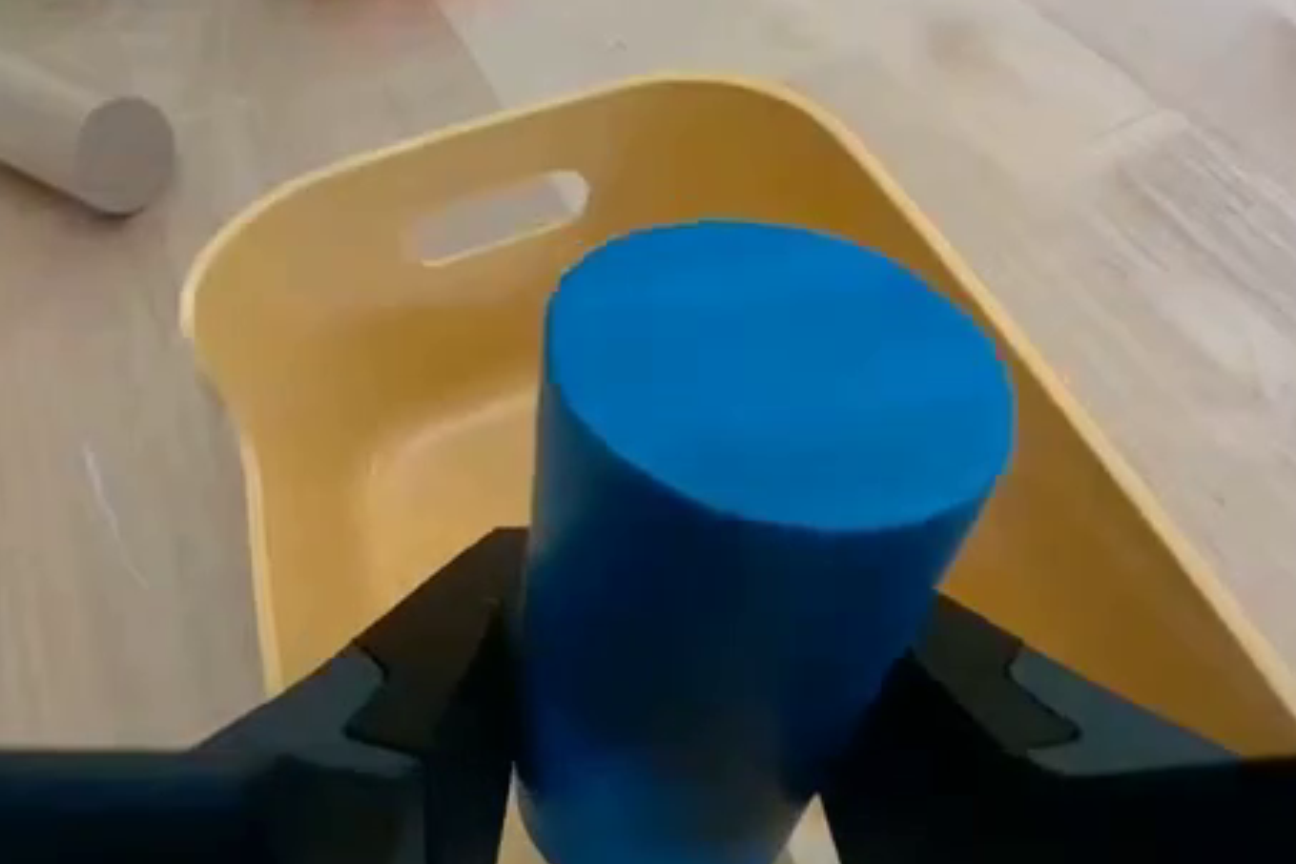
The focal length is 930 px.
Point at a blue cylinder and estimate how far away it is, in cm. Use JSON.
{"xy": [773, 421], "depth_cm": 5.9}
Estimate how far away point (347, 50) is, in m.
0.27
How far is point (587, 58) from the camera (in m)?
0.26
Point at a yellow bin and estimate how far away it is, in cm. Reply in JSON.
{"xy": [367, 347], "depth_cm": 16.8}
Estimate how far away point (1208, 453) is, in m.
0.17
